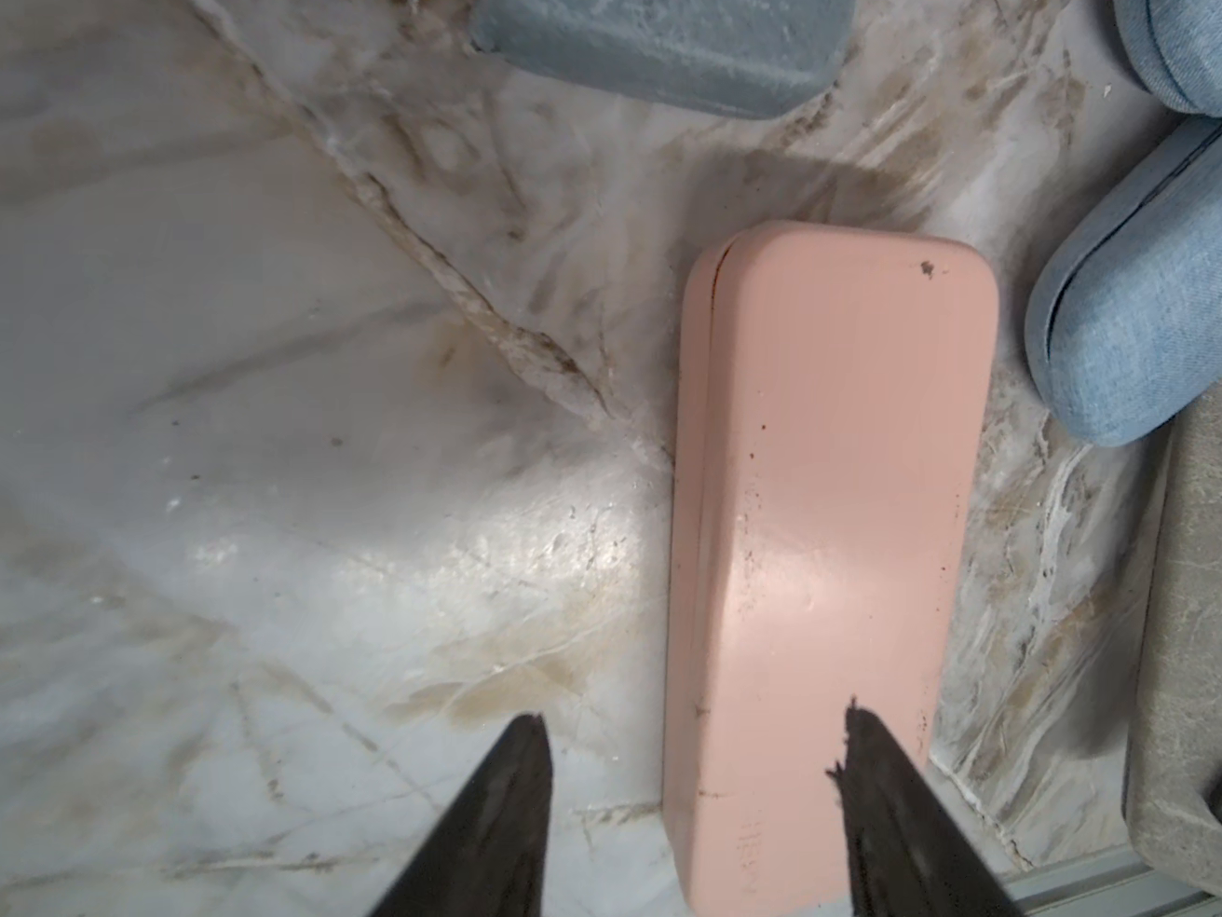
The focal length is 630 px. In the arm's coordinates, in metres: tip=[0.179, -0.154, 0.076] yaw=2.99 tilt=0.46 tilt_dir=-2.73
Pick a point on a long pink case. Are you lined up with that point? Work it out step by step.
Long pink case: pixel (822, 532)
Spot straight below the gripper: (599, 547)
Gap right in the picture ≈ 0.042 m
Gap up in the picture ≈ 0.009 m
Picture right, in the arm's axes = (cos(yaw), sin(yaw)) = (cos(2.99), sin(2.99)) = (-0.989, 0.151)
Picture up, in the arm's axes = (-sin(yaw), cos(yaw)) = (-0.151, -0.989)
Move = gap right * picture right + gap up * picture up = 0.042 * (-0.989, 0.151) + 0.009 * (-0.151, -0.989) = (-0.043, -0.003) m
Target = tip + move = (0.179, -0.154) + (-0.043, -0.003) = (0.136, -0.157) m
Length of the move = sqrt((-0.043)^2 + (-0.003)^2) = 0.043 m
Lined up (within 0.02 m)? 0.043 >= 0.02, so no
